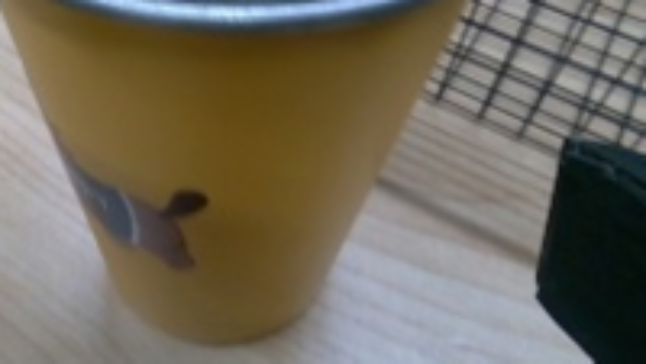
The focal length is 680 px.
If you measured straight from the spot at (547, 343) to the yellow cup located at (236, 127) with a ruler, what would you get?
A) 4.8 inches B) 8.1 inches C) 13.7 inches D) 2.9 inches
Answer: A)
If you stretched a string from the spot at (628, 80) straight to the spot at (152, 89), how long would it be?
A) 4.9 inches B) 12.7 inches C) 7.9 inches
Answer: C)
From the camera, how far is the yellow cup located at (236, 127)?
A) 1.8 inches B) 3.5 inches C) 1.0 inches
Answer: B)
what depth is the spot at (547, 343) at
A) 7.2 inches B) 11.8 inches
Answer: A)
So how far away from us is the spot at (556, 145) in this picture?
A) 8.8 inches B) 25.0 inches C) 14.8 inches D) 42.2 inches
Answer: A)
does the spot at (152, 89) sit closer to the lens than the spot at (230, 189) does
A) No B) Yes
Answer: B)
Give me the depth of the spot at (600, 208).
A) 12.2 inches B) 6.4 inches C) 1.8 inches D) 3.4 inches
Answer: D)
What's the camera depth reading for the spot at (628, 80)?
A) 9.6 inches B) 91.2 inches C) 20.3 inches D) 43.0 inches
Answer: A)
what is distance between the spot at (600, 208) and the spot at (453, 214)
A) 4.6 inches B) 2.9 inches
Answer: A)
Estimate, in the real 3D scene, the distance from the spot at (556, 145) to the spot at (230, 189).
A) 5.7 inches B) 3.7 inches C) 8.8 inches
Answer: A)
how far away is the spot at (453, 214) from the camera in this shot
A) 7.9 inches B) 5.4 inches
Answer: A)
